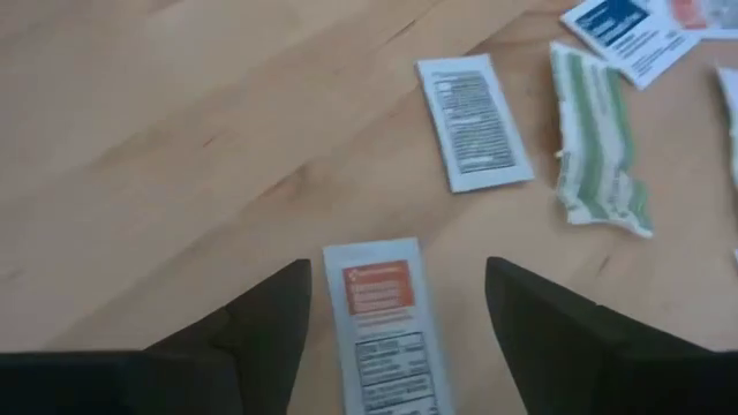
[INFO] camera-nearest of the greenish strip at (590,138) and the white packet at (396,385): The white packet
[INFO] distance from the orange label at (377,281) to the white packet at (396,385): 1.2 inches
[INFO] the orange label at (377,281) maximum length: 0.8 inches
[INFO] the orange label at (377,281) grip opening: 0.6 inches
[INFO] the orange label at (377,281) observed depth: 4.7 inches
